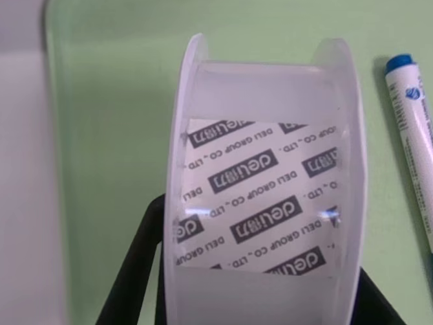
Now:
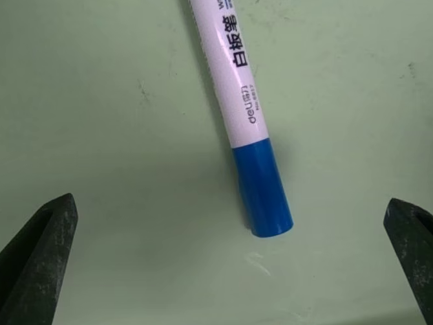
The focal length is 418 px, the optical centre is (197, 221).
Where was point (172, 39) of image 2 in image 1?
[386, 173]
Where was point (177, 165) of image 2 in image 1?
[387, 264]
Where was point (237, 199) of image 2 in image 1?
[431, 294]
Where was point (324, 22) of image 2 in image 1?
out of view
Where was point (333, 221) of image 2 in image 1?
out of view
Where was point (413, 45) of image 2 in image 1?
out of view
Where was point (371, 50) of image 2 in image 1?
out of view
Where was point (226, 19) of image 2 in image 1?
out of view
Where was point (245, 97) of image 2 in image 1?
out of view
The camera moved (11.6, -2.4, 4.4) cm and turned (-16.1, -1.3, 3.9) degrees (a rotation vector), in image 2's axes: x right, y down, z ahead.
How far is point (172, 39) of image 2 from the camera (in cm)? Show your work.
Same point in image 1: (386, 173)
Lens distortion: small
Without the rotation = (386, 173) rotated by (16.1, 1.3, -3.9) degrees = (405, 30)
Shift in x = 405 - 172 = 233 px
Pixels from centre = 405 - 197 = 208 px
Depth = (focal length × move right - pixels from centre × move ahead) / shift = (418 × 11.6 - 208 × 4.4) / 233 = (4848.8 - 915.2) / 233 = 3933.6 / 233 = 16.9 cm
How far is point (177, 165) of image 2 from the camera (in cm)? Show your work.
Same point in image 1: (387, 264)
Lens distortion: small
Without the rotation = (387, 264) rotated by (16.1, 1.3, -3.9) degrees = (400, 132)
Shift in x = 400 - 177 = 223 px
Pixels from centre = 400 - 197 = 203 px
Depth = (focal length × move right - pixels from centre × move ahead) / shift = (418 × 11.6 - 203 × 4.4) / 223 = (4848.8 - 893.2) / 223 = 3955.6 / 223 = 17.7 cm
